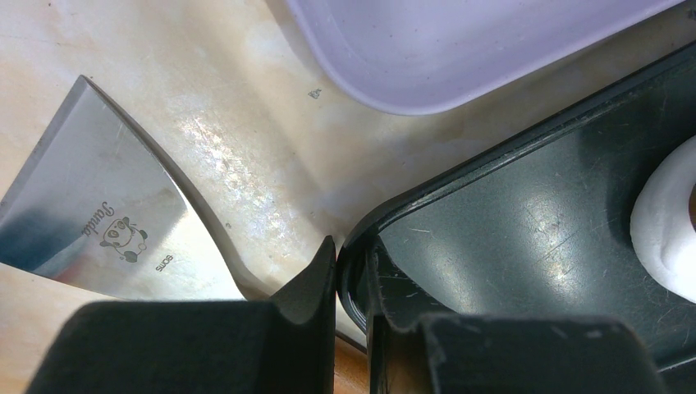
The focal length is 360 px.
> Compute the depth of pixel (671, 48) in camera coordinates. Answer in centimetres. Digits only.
12.3
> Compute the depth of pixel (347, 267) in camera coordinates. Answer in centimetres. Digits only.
15.0
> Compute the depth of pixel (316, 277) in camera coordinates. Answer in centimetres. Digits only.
10.2
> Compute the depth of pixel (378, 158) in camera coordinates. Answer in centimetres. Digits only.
13.4
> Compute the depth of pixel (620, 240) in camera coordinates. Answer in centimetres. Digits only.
16.6
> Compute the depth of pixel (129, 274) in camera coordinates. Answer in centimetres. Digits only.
14.8
